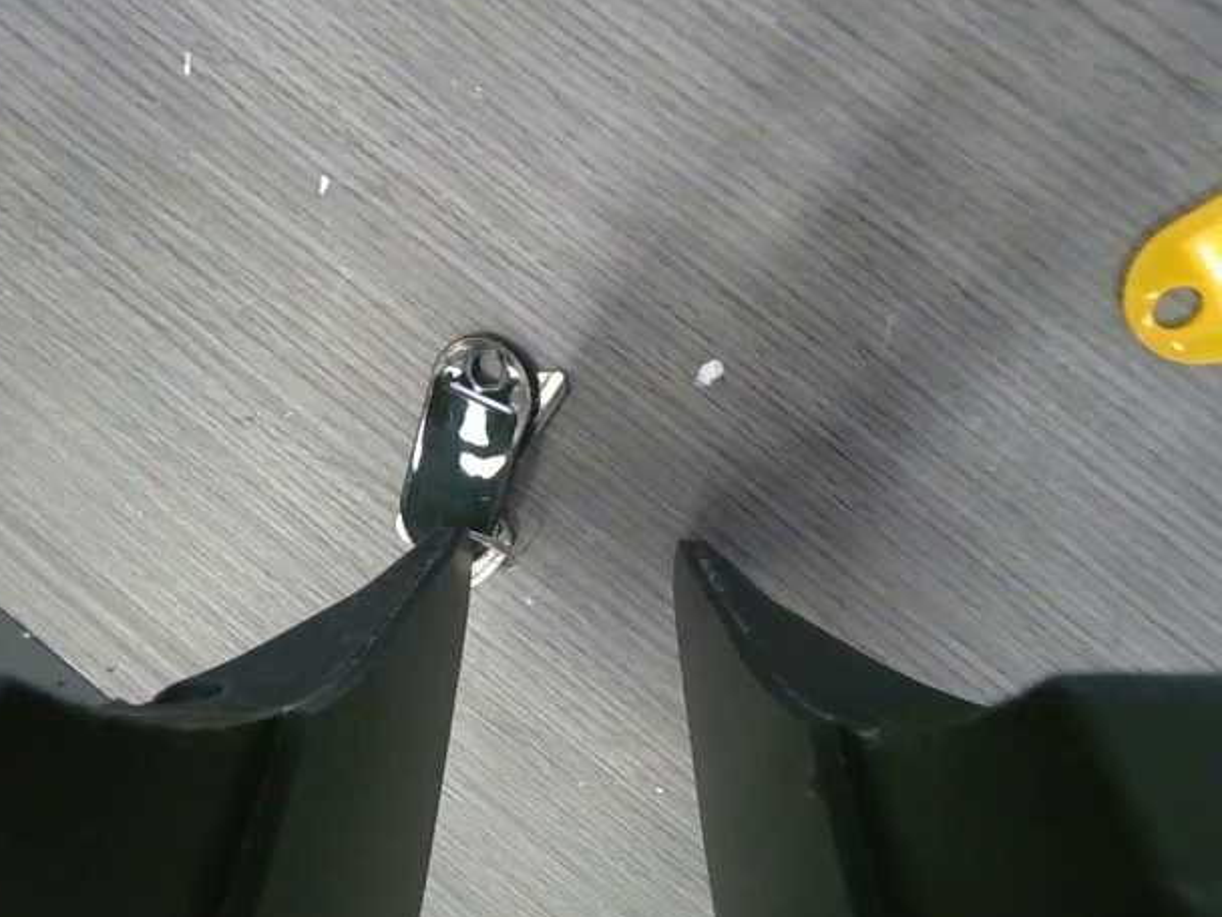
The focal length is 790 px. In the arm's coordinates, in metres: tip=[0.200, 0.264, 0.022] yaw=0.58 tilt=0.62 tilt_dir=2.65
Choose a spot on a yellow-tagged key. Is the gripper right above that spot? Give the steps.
Yellow-tagged key: pixel (1174, 272)
Spot straight below the gripper: (582, 537)
Offset right in the image ≈ 0.088 m
Offset up in the image ≈ 0.056 m
Image right, in the arm's axes = (cos(yaw), sin(yaw)) = (cos(0.58), sin(0.58)) = (0.836, 0.548)
Image up, in the arm's axes = (-sin(yaw), cos(yaw)) = (-0.548, 0.836)
Move = offset right * image right + offset up * image up = 0.088 * (0.836, 0.548) + 0.056 * (-0.548, 0.836) = (0.043, 0.095) m
Target = tip + move = (0.200, 0.264) + (0.043, 0.095) = (0.243, 0.359) m
Length of the move = sqrt(0.043^2 + 0.095^2) = 0.104 m
Lined up (within 0.02 m)? 0.104 >= 0.02, so no
